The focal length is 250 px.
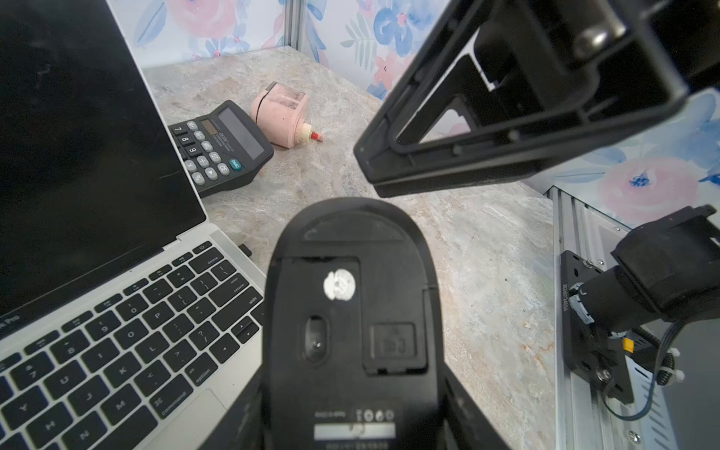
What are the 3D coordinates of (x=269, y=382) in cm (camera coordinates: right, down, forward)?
(-2.3, 3.9, 6.8)

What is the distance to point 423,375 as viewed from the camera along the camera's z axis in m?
0.070

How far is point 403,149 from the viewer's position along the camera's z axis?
0.317 ft

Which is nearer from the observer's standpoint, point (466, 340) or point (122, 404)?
point (122, 404)

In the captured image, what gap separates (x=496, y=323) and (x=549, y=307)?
10.0cm

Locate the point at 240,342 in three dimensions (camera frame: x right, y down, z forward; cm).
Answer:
(-9.5, 8.8, 20.9)

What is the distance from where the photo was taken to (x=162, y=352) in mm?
191

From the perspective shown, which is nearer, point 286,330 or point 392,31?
point 286,330

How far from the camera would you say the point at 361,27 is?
1.932ft

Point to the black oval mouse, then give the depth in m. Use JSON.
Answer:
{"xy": [350, 296], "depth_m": 0.074}

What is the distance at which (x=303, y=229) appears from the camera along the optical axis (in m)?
0.079

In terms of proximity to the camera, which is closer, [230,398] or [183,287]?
[230,398]

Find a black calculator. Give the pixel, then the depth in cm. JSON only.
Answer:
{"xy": [222, 147], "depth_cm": 31.5}

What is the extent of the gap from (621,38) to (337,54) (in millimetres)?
705

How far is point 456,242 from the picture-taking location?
0.363m

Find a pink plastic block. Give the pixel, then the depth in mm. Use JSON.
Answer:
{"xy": [278, 117], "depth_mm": 350}

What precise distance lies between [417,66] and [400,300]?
7.7 centimetres

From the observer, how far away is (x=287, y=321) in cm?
7.1

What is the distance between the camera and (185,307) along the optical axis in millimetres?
214

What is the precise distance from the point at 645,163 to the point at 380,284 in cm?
65.2
